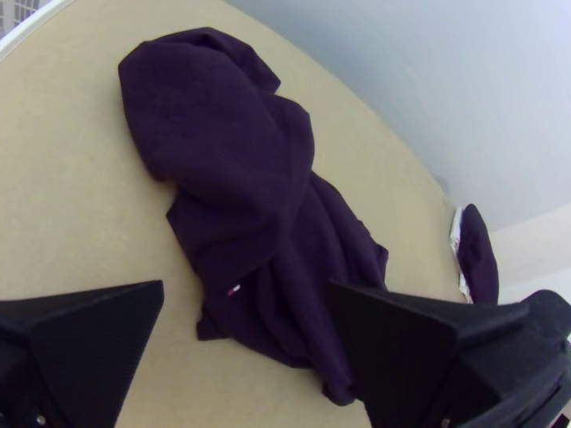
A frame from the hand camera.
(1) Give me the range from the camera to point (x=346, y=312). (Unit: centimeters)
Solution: Point (x=346, y=312) sits about 9.3 centimeters away.
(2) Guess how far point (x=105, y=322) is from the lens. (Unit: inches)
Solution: 2.3 inches or so.
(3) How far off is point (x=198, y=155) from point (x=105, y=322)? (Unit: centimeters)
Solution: Looks like 14.0 centimeters.
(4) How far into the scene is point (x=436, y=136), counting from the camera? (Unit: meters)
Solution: About 0.690 meters from the camera.
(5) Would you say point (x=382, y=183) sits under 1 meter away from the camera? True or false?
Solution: True
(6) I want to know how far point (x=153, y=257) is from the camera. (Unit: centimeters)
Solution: About 19.8 centimeters from the camera.
